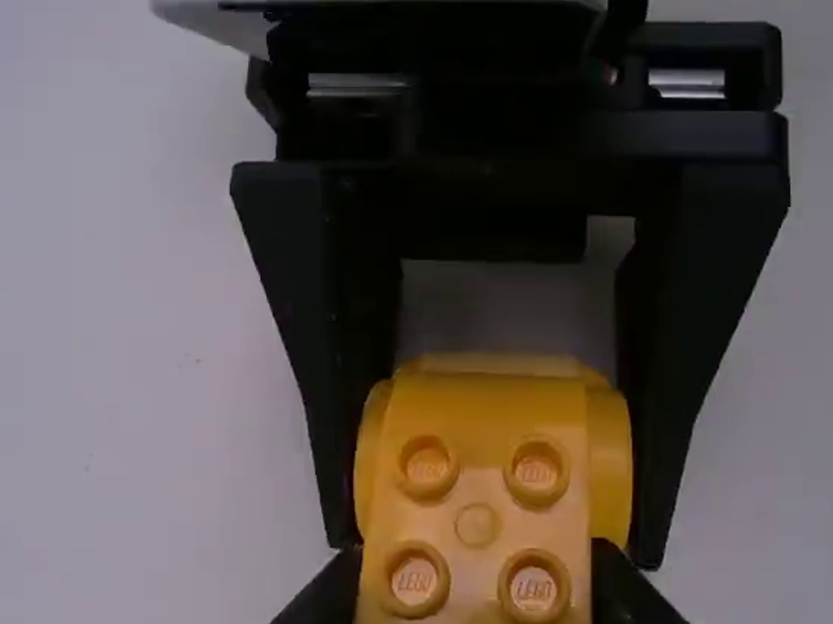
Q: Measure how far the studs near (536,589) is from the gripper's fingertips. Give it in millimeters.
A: 17
